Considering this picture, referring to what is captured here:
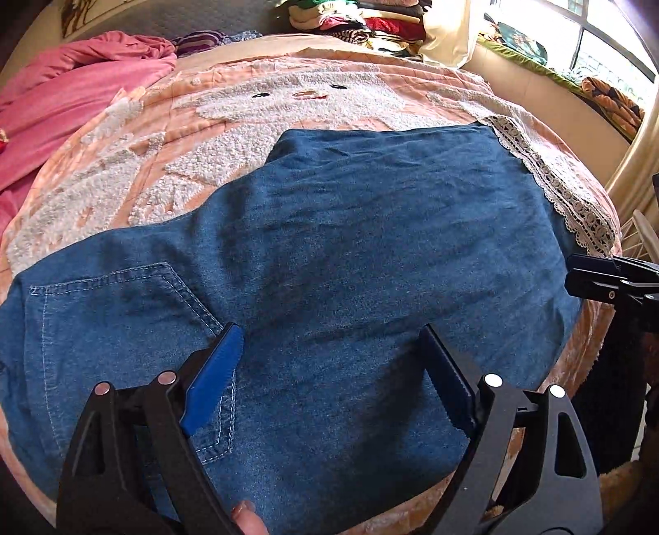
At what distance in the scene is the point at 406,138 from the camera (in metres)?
0.183

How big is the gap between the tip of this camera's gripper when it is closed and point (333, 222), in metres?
0.056

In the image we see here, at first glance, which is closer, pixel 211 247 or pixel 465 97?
pixel 211 247

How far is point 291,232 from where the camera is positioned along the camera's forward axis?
128mm

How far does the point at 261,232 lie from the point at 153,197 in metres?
0.114

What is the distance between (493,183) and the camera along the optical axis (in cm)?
16.9

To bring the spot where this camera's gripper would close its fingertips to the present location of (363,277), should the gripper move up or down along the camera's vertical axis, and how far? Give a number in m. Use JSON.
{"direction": "up", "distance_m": 0.028}

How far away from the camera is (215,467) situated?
0.223 feet

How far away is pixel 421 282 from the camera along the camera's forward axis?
4.76 inches

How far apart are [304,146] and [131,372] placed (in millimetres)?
170

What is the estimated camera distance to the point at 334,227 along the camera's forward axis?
132 mm

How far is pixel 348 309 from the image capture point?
0.110 meters

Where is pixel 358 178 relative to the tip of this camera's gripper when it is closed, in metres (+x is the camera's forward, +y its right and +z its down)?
(0.022, 0.019, -0.088)

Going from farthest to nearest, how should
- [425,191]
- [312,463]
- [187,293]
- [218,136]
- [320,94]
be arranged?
[320,94]
[218,136]
[425,191]
[187,293]
[312,463]

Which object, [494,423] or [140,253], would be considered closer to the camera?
[494,423]

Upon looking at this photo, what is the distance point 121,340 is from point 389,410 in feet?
0.397

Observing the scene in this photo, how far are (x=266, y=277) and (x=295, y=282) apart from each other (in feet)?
0.045

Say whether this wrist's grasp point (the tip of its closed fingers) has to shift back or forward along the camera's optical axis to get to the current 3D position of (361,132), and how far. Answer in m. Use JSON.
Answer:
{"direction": "forward", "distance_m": 0.050}

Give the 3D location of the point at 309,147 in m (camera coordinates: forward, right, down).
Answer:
(0.165, -0.014, -0.081)

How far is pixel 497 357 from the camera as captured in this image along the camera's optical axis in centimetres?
10.3

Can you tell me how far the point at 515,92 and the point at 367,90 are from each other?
160.6cm

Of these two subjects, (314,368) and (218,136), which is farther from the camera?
(218,136)

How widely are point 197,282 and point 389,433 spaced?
107 mm

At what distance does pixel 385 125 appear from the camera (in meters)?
0.235

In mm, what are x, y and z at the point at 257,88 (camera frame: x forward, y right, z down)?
(295, -103, -254)

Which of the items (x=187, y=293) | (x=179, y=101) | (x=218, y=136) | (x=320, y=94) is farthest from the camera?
(x=179, y=101)

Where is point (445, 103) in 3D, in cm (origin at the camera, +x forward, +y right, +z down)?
(30.3, 17.9, -24.6)
